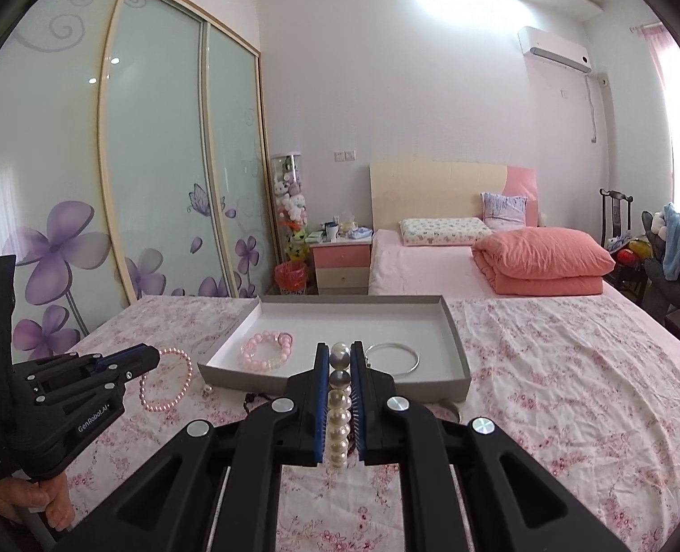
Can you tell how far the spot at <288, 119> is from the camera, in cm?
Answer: About 207.4 cm.
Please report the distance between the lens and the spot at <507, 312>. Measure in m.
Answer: Around 0.417 m.
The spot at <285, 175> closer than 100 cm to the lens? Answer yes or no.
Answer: no
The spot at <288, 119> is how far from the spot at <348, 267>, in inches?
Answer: About 54.3 in.
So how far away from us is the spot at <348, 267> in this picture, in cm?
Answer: Somewhere near 209.1 cm.
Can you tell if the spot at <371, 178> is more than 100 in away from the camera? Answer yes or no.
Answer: no
